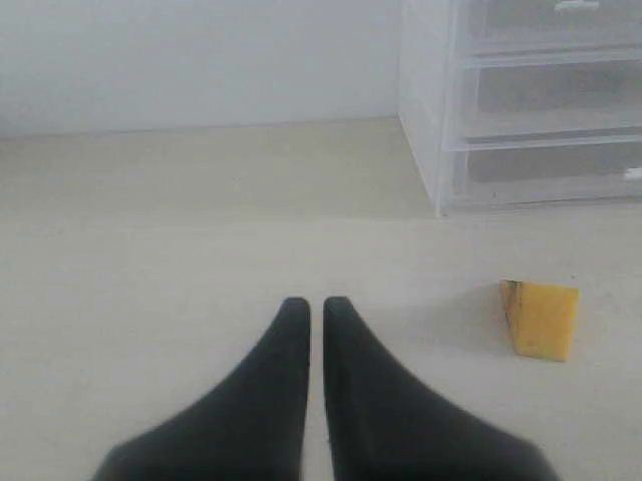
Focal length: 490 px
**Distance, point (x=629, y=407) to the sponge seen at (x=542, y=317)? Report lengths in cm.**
6.9cm

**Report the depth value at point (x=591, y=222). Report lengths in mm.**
449mm

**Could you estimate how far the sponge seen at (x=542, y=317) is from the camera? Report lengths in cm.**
32.0cm

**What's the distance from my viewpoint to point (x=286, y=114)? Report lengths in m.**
0.670m

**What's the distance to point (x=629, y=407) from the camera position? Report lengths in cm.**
29.7cm

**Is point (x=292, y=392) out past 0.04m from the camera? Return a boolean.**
true

